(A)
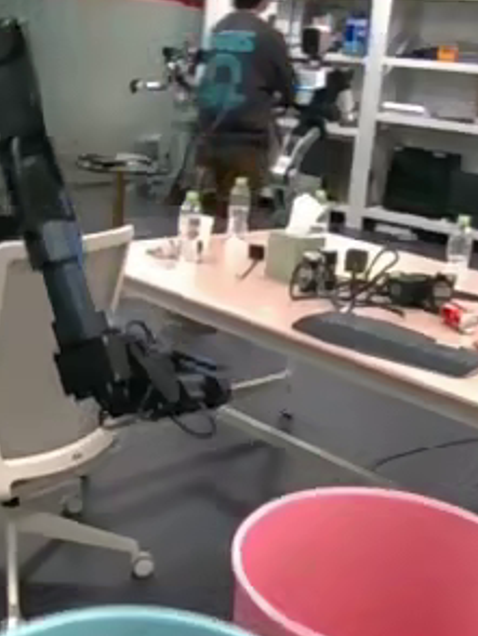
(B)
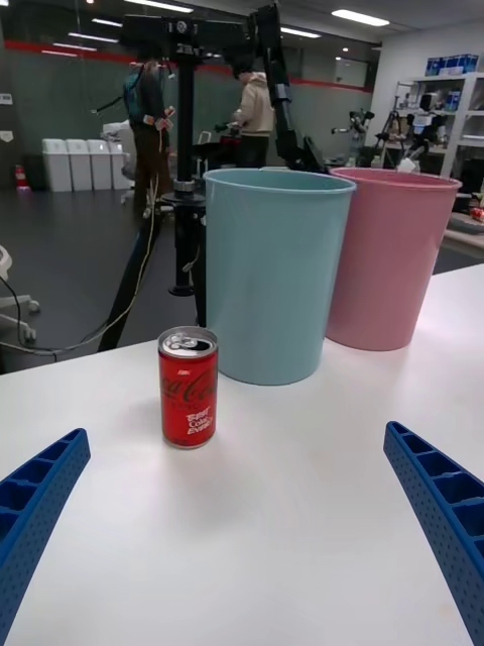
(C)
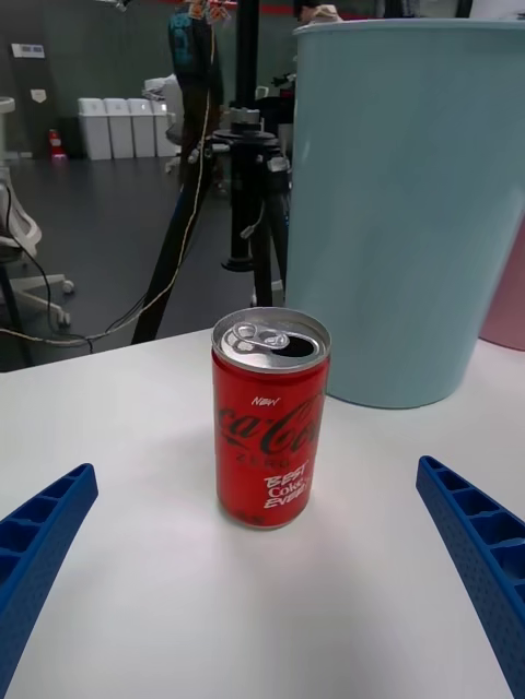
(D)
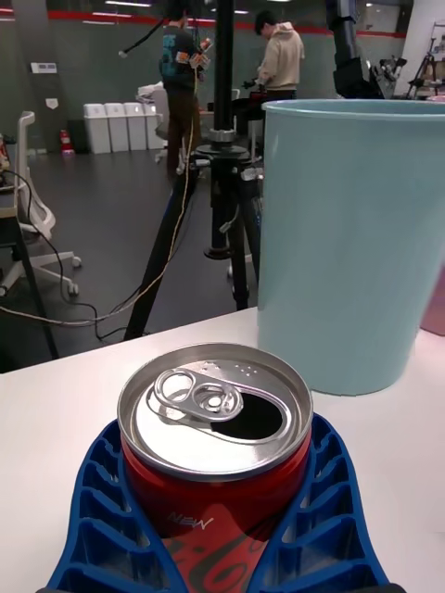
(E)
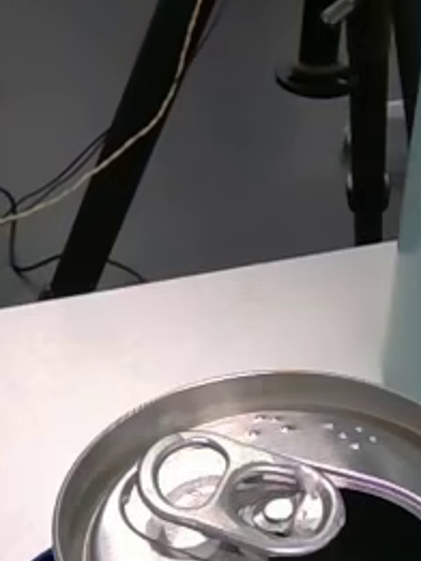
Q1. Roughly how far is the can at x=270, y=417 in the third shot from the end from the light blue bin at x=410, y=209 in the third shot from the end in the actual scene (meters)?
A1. About 0.14 metres

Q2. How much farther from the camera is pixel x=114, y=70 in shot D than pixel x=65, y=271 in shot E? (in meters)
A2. 4.97 metres

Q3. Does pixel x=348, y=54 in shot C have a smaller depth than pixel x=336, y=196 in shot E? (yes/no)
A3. Yes

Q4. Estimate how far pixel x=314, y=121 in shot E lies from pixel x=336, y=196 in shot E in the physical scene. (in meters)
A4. About 0.40 metres

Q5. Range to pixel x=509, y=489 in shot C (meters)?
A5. About 0.24 metres

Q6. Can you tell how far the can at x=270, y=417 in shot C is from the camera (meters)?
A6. About 0.18 metres

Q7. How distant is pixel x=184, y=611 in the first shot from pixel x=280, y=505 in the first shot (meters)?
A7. About 1.76 metres

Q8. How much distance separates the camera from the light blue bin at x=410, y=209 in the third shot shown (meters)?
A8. About 0.23 metres

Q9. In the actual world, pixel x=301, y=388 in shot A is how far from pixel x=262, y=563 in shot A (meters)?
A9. About 3.42 metres

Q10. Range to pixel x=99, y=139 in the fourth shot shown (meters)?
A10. About 5.64 metres

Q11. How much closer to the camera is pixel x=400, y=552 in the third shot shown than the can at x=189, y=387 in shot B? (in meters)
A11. 0.13 metres

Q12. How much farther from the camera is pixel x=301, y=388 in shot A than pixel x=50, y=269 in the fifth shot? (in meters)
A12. 2.16 metres

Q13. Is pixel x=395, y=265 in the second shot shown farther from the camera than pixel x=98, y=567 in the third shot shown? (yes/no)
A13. Yes

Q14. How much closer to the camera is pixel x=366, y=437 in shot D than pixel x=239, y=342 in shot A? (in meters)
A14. 4.04 metres

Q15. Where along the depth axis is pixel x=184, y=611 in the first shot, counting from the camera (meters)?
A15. About 2.10 metres

